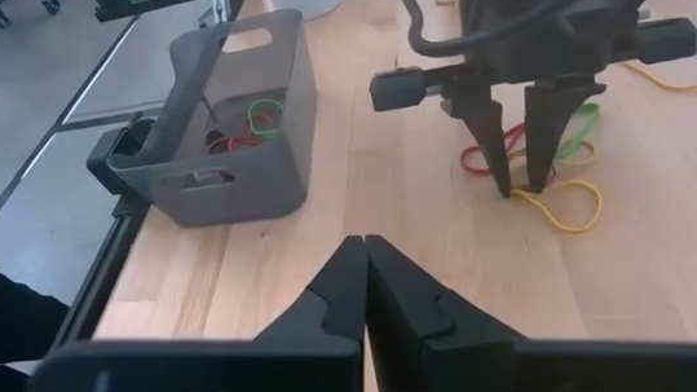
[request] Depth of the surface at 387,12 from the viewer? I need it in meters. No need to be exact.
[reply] The camera's distance to the surface at 387,12 comes out to 0.5 meters.
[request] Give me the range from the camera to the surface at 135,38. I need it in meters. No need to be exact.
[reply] The camera is separated from the surface at 135,38 by 3.0 meters.
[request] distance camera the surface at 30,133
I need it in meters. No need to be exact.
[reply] The scene depth at the surface at 30,133 is 2.4 meters.
